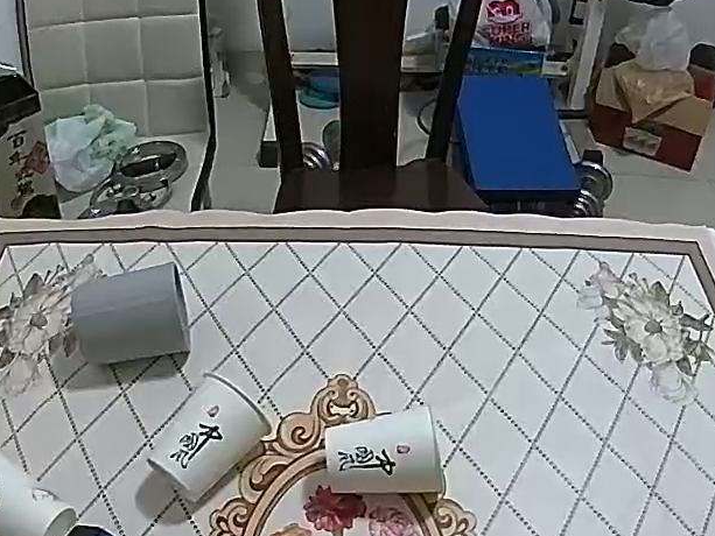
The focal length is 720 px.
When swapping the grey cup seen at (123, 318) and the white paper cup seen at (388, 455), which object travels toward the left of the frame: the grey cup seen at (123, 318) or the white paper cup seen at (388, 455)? the white paper cup
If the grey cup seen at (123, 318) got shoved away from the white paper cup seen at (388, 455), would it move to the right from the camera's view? no
